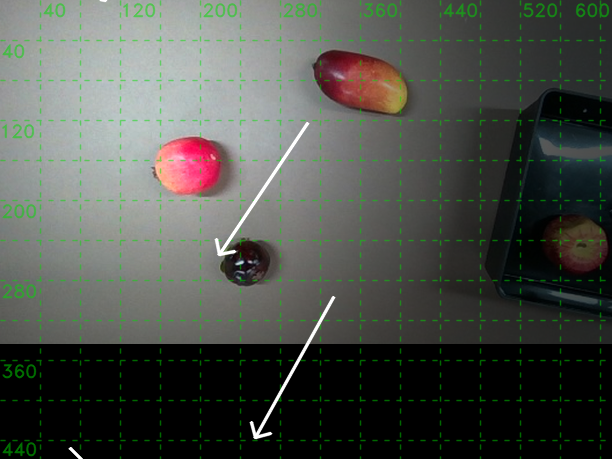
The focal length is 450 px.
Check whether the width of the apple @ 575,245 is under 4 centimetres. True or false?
False
